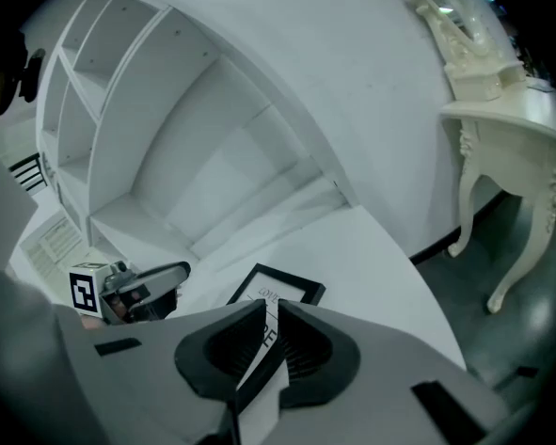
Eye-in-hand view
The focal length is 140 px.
At what distance from the camera does the surface at column 230, row 214 appear? No need to be exact. Reply in plain English.
=> Around 53 centimetres.
How long would a straight line from the surface at column 230, row 214 to the surface at column 314, row 154 be? No need to be exact. Reply in plain English.
=> Around 37 centimetres, point to point.
What distance separates the surface at column 192, row 126 from the camera? No need to be exact. Reply in plain English.
=> The camera is 38 centimetres from the surface at column 192, row 126.
Estimate the distance between the camera and the surface at column 358, row 183. No need to be exact. Reply in plain English.
=> The camera is 24 centimetres from the surface at column 358, row 183.
